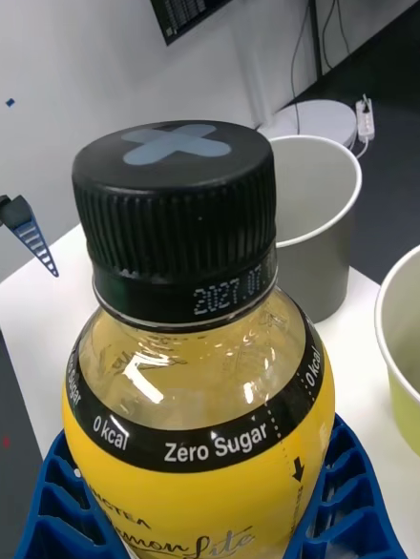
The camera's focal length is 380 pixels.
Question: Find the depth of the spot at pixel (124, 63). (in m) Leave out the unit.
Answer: 1.70

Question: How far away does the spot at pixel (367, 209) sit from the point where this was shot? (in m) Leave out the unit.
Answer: 1.67

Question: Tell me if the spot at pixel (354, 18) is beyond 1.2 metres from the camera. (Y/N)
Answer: Y

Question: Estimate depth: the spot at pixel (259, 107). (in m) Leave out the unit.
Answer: 2.26

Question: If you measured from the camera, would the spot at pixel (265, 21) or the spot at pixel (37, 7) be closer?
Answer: spot at pixel (37, 7)

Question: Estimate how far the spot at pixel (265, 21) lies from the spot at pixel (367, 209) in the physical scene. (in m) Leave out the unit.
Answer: 1.22

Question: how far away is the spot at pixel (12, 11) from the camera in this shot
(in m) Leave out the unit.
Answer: 1.37

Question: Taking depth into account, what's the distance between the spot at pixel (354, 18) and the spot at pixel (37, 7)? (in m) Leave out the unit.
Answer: 1.99

